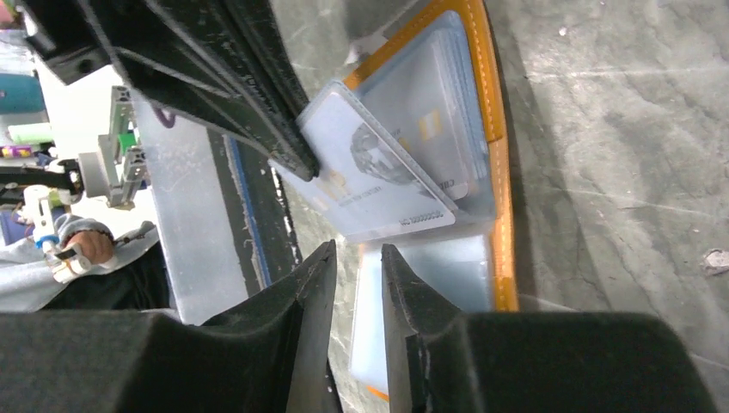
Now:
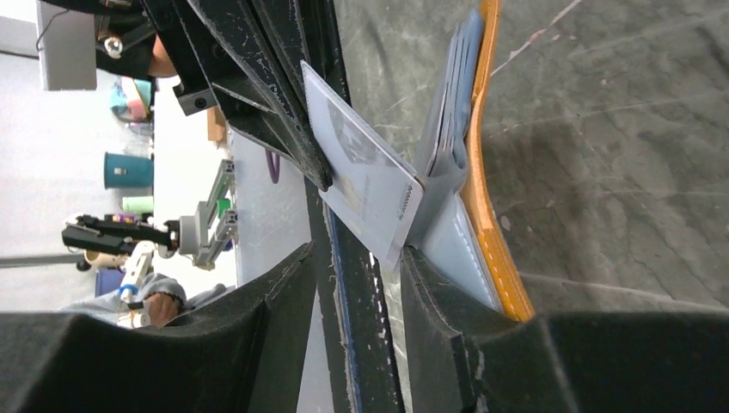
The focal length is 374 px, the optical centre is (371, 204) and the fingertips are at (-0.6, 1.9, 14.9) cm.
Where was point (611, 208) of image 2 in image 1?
[560, 211]
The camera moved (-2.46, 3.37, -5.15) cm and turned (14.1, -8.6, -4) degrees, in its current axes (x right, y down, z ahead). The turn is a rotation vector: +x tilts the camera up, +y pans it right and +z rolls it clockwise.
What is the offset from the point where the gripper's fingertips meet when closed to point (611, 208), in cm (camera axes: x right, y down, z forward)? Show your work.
Match in image 1: (560, 211)
Lens distortion: small
Corrected for the turn = (560, 211) rotated by (-14.1, 8.6, 4) degrees = (643, 328)
Parallax in y = 328 - 208 = 120 px
Pixels from centre = 328 - 204 = 124 px
Depth = (focal length · move down - pixels from centre · move ahead) / parallax = (374 · 3.37 - 124 · (-5.15)) / 120 = (1260.38 - (-638.6)) / 120 = 1898.98 / 120 = 15.8 cm
Right of the camera ≈ 10.3 cm
Down from the camera ≈ 0.2 cm
From the fingertips = (right, down, depth) - fingertips = (10.3, 0.2, 15.8) - (-0.6, 1.9, 14.9) = (10.9, -1.7, 0.9) cm
Between the fingers? no
